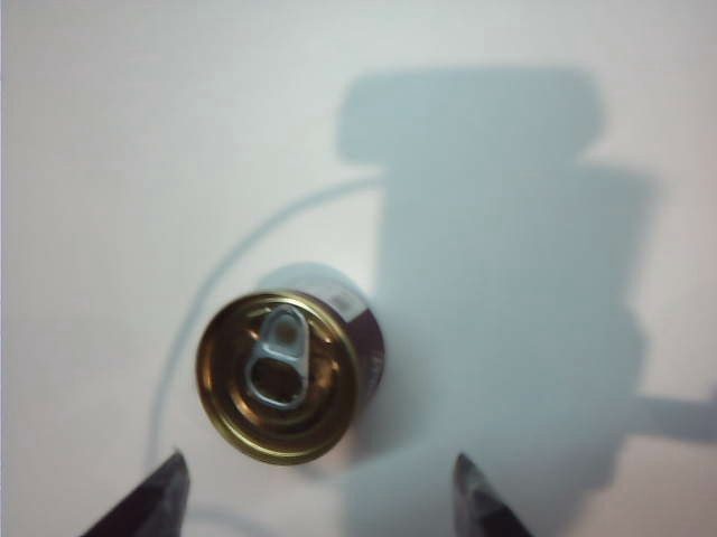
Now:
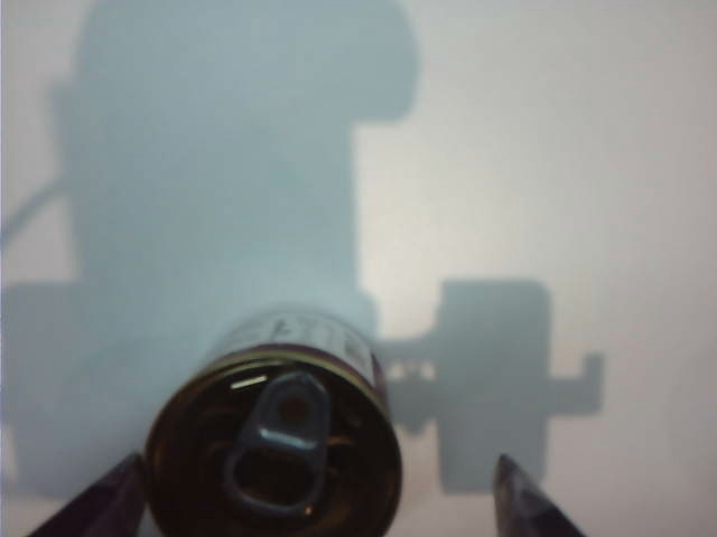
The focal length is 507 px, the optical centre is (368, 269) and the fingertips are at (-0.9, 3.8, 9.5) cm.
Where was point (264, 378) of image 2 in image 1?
[268, 309]
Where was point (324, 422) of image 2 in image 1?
[304, 344]
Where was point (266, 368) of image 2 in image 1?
[269, 303]
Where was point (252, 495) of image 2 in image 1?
[263, 393]
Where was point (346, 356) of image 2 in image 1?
[332, 302]
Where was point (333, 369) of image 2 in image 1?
[312, 307]
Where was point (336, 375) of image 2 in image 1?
[311, 311]
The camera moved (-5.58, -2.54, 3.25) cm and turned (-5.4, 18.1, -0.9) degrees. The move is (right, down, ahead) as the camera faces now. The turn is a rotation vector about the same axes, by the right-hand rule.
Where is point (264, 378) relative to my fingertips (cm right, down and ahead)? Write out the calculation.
In image 1: (268, 309)
Lens distortion: small
Corrected for the turn = (268, 309) rotated by (5.4, -18.1, 0.9) degrees = (84, 260)
Disparity in x = 84 − 264 = -180 px
Pixels from centre = 84 − 368 = -284 px
Depth = (focal length × move right − pixels from centre × move ahead) ÷ disparity = (507 × (-5.58) − (-284) × 3.25) ÷ (-180) = (-2829.06 − (-923)) ÷ (-180) = -1906.06 ÷ (-180) = 10.6 cm
Right of the camera = (x − centre x) × depth ÷ focal length = (264 − 368) × 10.6 ÷ 507 = -2.2 cm
Down from the camera = (y − centre y) × depth ÷ focal length = (378 − 269) × 10.6 ÷ 507 = 2.3 cm
From the fingertips = (right, down, depth) − fingertips = (-2.2, 2.3, 10.6) − (-0.9, 3.8, 9.5) = (-1.3, -1.5, 1.1) cm
Between the fingers? no
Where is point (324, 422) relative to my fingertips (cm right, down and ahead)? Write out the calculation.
In image 1: (304, 344)
Lens distortion: small
Corrected for the turn = (304, 344) rotated by (5.4, -18.1, 0.9) degrees = (129, 298)
Disparity in x = 129 − 324 = -195 px
Pixels from centre = 129 − 368 = -239 px
Depth = (focal length × move right − pixels from centre × move ahead) ÷ disparity = (507 × (-5.58) − (-239) × 3.25) ÷ (-195) = (-2829.06 − (-776.75)) ÷ (-195) = -2052.31 ÷ (-195) = 10.5 cm
Right of the camera = (x − centre x) × depth ÷ focal length = (324 − 368) × 10.5 ÷ 507 = -0.9 cm
Down from the camera = (y − centre y) × depth ÷ focal length = (422 − 269) × 10.5 ÷ 507 = 3.2 cm
From the fingertips = (right, down, depth) − fingertips = (-0.9, 3.2, 10.5) − (-0.9, 3.8, 9.5) = (0.0, -0.6, 1.0) cm
Between the fingers? maybe
